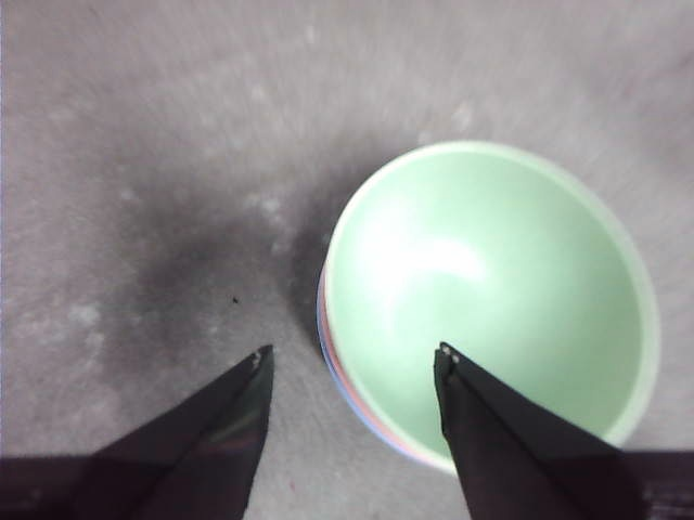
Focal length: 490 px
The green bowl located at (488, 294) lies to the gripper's right.
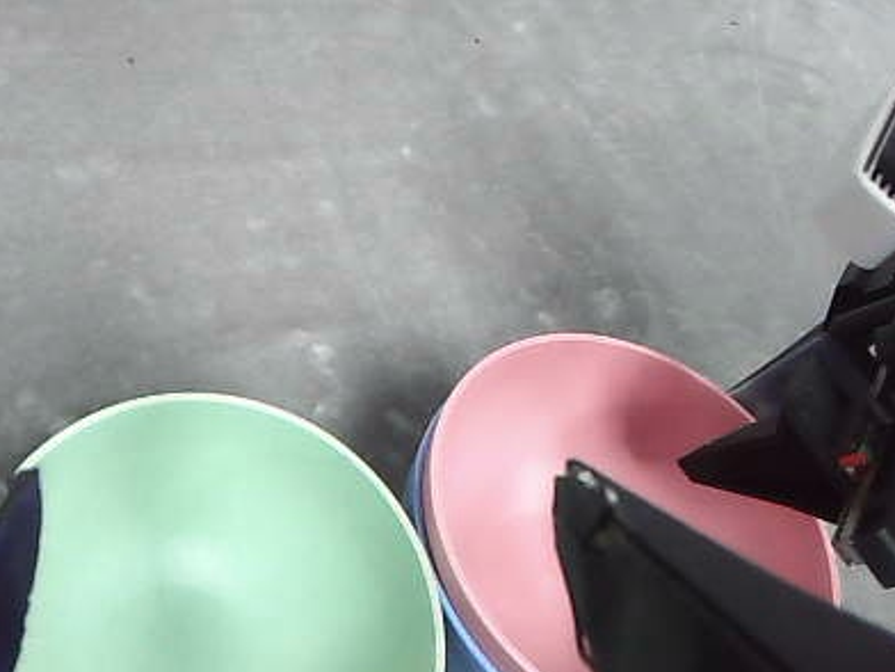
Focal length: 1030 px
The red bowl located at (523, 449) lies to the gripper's right.
